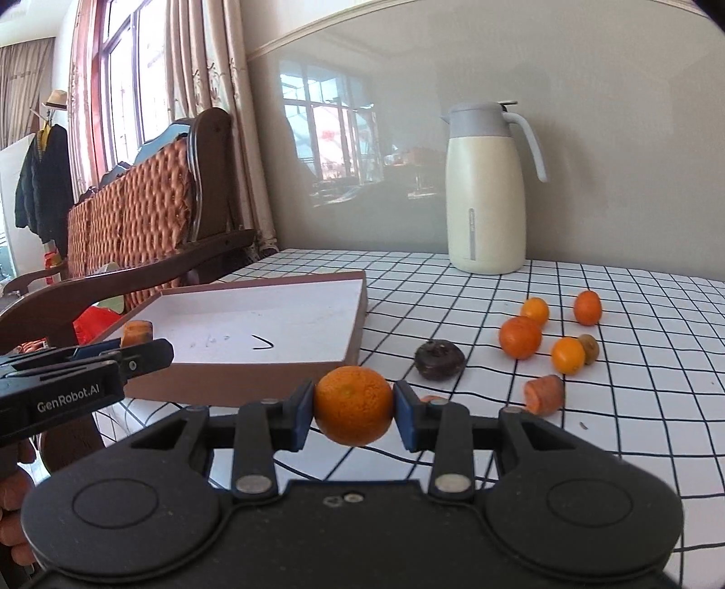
Guess how far the surface at (427, 423) is from the lens. In cm, please. Round it. Digits only.
9

Tell me how far into the scene the dark round fruit near (440, 359) sits, measured from the camera. In cm, please. Round it. Digits only.
27

So how far is the cream thermos jug near (485, 190) from the dark round fruit near (440, 359) in cm? Round it. Digits only.
30

Has the small brown fruit near (589, 348) got more than 10 cm of space between it and the camera?
yes

Give me the difference in range between the cream thermos jug near (485, 190) and the box near (358, 313), the first being farther. In cm, please. Round it. Digits only.
11

How far from the surface at (427, 423) is the small brown fruit near (589, 348) in cm? Round it. Digits only.
24

depth of the surface at (575, 235)
In cm, please. Round it. Digits only.
50

need distance the surface at (77, 275) to the box near (358, 313)
In cm, please. Round it. Digits only.
178

